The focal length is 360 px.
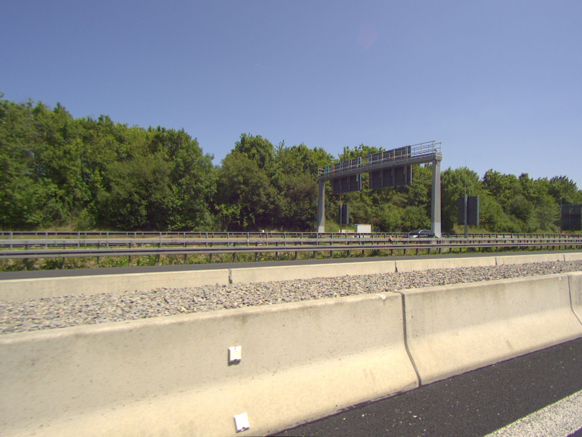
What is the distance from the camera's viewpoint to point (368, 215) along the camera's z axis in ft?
180

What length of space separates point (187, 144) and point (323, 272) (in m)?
36.4

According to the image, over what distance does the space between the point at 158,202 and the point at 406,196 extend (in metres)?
39.8

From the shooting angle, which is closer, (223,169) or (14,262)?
(14,262)

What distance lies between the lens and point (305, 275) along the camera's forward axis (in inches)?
235

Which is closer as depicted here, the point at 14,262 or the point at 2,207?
the point at 14,262

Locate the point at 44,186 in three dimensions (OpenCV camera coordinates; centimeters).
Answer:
(-2322, -291, 3297)

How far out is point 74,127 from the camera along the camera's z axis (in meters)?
36.4

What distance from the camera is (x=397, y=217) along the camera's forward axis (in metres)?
55.1

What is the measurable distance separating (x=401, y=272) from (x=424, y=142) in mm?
28295

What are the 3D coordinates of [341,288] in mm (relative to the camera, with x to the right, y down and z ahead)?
(633, 860, 4564)

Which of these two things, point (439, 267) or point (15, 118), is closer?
point (439, 267)

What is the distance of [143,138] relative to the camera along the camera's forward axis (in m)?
40.5

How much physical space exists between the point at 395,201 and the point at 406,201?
2.56 m

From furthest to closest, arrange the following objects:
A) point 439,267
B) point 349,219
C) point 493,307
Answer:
point 349,219
point 439,267
point 493,307

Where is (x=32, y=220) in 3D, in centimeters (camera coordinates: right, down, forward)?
(-2333, 14, 3165)

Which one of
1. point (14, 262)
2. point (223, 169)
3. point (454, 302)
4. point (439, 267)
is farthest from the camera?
point (223, 169)

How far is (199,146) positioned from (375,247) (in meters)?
23.8

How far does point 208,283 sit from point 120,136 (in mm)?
40764

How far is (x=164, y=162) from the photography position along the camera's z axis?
122ft

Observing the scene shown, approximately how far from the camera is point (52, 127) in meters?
34.6

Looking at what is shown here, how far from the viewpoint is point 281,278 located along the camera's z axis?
5525mm

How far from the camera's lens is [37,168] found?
37.5 meters
